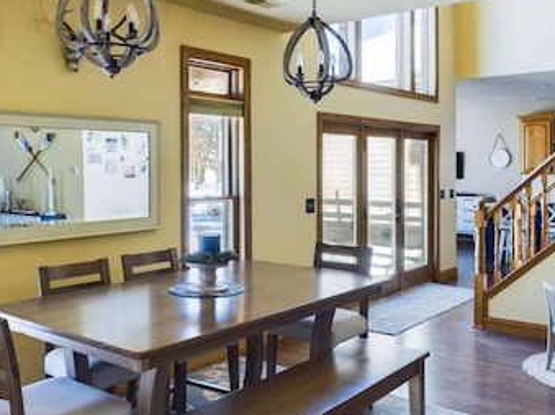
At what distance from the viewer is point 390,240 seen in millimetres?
7331

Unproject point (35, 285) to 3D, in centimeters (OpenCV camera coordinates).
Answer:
(-143, 46, 353)

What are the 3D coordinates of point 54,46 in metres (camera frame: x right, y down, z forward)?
(-1.33, -0.96, 3.60)

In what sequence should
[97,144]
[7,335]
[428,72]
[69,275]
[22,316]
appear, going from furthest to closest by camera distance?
[428,72] → [97,144] → [69,275] → [22,316] → [7,335]

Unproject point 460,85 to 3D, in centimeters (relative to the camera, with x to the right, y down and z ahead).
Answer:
(253, -169, 870)

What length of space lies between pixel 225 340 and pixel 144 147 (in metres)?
2.10

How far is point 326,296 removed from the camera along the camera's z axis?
118 inches

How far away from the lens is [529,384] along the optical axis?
14.1ft

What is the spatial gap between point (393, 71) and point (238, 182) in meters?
3.21

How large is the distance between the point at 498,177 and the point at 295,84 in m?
8.86

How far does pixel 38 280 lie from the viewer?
3.19 m

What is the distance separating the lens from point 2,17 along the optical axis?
3.33 metres

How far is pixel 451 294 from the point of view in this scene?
7.22 metres

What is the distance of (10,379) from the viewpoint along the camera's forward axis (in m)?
1.95

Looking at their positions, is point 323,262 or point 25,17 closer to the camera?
point 25,17

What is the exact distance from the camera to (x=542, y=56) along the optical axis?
7.47 m

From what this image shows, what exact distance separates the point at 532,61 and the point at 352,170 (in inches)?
108

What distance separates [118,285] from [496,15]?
6.39 metres

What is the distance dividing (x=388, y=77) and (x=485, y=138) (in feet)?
16.8

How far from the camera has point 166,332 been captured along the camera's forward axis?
7.51 feet

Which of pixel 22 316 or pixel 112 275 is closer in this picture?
pixel 22 316

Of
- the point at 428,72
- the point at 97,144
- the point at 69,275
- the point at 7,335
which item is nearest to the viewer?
the point at 7,335

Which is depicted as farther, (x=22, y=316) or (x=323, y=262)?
(x=323, y=262)
